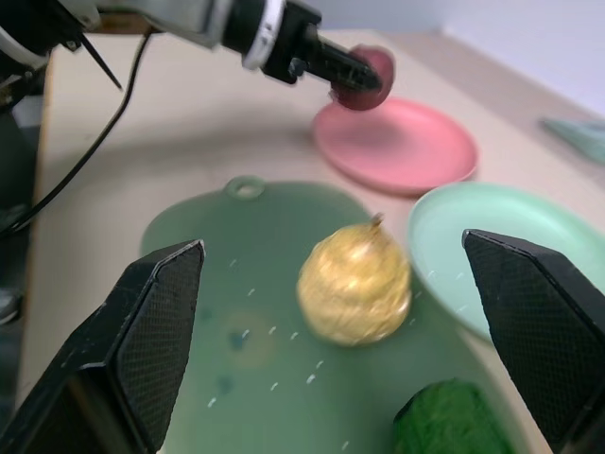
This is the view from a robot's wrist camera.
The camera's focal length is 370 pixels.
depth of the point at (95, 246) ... 30.4 centimeters
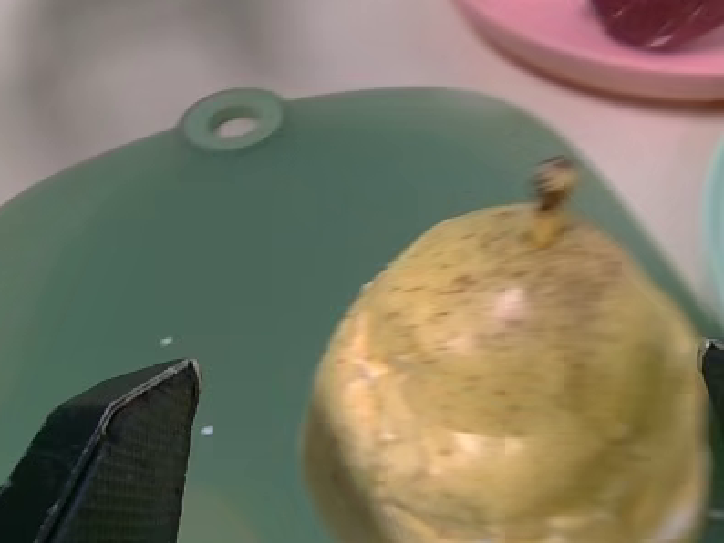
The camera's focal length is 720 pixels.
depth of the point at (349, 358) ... 11.5 centimeters
